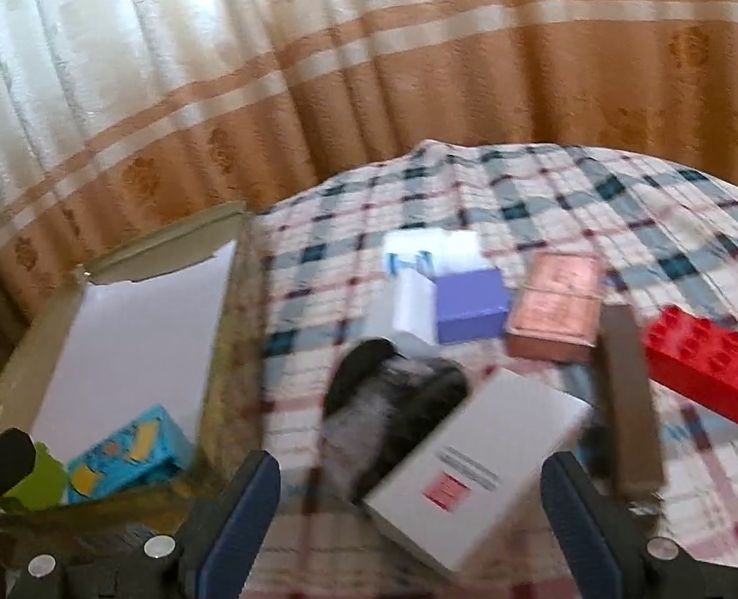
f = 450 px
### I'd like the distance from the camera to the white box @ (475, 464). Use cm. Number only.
13.5

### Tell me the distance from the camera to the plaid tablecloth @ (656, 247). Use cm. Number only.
23.3

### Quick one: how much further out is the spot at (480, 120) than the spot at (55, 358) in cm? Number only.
26.0

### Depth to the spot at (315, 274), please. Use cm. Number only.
33.1

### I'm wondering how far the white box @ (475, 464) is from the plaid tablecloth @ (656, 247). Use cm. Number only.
19.5

